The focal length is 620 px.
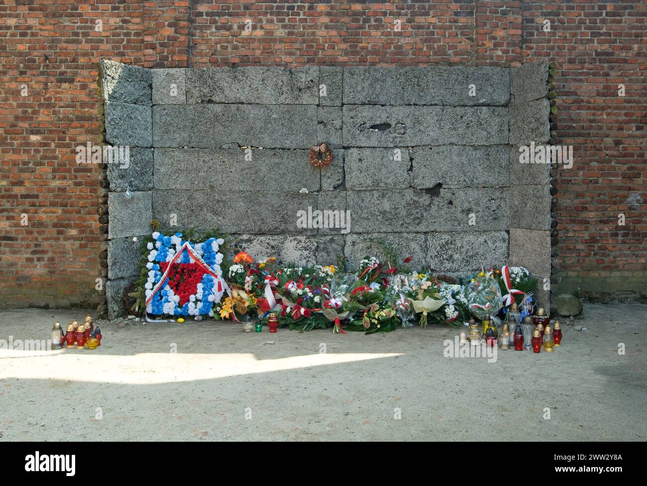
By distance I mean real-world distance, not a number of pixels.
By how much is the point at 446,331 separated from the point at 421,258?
1502mm

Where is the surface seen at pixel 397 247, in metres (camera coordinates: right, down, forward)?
(1.04, 0.06, 8.66)

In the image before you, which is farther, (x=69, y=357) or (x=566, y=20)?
(x=566, y=20)

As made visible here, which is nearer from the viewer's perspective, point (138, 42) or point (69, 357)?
point (69, 357)

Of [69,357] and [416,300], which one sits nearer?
[69,357]

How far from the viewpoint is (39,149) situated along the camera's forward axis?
8.59 m

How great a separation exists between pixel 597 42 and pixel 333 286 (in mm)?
5126

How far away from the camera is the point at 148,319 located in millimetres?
8000

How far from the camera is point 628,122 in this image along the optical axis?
28.8ft

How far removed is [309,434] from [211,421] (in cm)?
75

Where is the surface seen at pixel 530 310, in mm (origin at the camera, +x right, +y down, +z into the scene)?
(2598, 844, 7762)

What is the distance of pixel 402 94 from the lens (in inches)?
335

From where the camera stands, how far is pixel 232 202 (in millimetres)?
8578

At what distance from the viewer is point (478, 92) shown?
28.0 ft

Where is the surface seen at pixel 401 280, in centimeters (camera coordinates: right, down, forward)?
(100, 48, 797)

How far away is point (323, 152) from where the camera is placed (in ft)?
27.7

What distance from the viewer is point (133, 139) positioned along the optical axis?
820 centimetres

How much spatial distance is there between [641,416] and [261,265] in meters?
4.97

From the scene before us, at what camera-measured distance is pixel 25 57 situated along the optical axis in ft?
28.1

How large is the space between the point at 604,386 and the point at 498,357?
45.4 inches

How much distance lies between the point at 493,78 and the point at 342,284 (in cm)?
355
